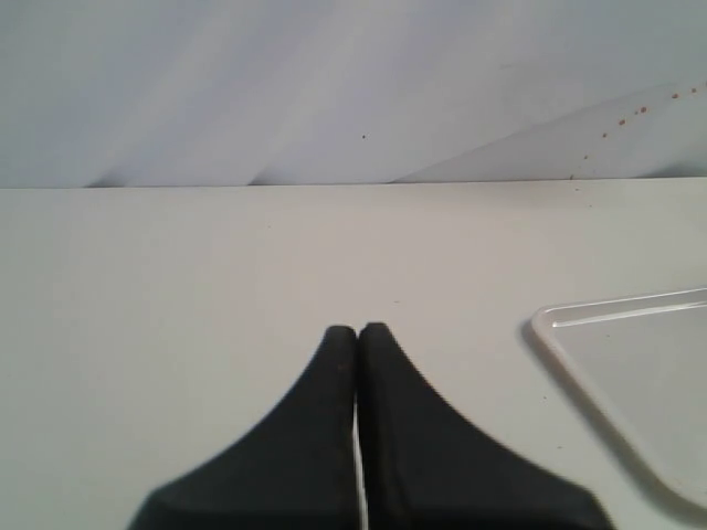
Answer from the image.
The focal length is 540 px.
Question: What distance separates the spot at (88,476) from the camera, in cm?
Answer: Estimated at 33.3 cm.

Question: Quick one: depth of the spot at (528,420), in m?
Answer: I'd say 0.368 m.

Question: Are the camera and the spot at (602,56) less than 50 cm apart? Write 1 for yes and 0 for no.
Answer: 0

